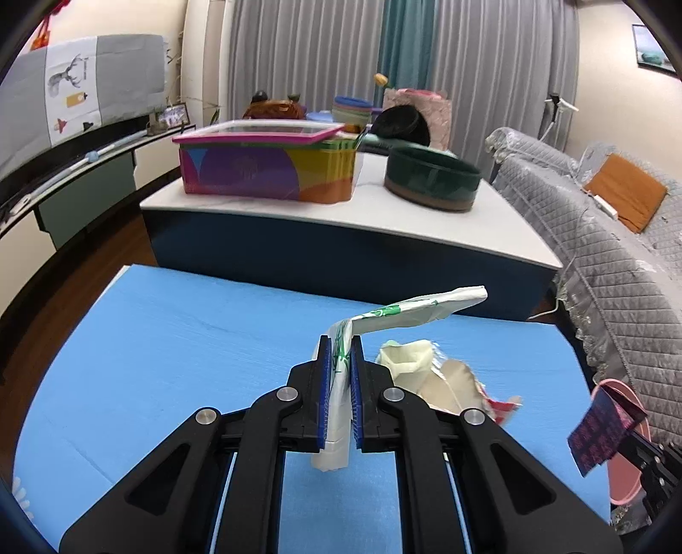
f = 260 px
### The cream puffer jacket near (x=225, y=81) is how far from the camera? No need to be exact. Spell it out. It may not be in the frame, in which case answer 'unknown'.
unknown

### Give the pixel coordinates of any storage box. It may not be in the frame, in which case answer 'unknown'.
(x=266, y=175)

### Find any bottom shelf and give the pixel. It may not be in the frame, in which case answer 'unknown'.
unknown

